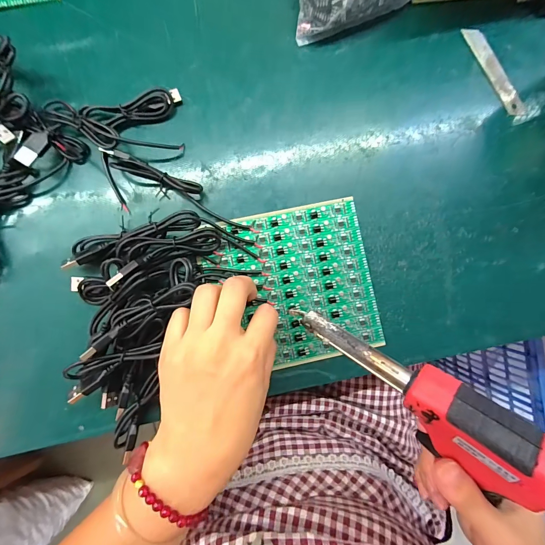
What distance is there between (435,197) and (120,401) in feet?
1.110

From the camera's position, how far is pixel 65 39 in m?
0.282

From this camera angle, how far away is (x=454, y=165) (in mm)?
298

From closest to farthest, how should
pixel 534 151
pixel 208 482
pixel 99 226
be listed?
pixel 208 482, pixel 99 226, pixel 534 151

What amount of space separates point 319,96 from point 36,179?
0.272 meters

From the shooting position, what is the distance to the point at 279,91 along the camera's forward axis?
0.288 meters

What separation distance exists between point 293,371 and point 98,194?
24.1cm

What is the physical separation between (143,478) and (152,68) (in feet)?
1.102

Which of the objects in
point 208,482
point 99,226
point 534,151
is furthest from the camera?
point 534,151

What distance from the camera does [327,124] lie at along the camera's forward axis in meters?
0.289

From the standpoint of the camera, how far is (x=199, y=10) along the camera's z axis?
28.7 cm

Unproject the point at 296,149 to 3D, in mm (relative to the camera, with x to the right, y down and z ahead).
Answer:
(23, -116, 287)

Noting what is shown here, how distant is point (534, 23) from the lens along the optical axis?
0.301m

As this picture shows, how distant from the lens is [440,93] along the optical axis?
29.3 centimetres

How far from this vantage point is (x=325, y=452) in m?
0.321

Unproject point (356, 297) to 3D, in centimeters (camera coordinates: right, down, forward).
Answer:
(7.8, 2.3, 28.3)

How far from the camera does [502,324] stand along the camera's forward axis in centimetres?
29.4

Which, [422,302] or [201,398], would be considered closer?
[201,398]

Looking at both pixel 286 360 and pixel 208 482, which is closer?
pixel 208 482

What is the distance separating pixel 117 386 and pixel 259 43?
33.3 cm

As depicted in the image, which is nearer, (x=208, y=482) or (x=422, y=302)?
(x=208, y=482)

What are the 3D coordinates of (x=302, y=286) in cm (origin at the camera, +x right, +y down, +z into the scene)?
(2.8, 1.3, 28.1)

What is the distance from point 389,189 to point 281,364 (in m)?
0.196
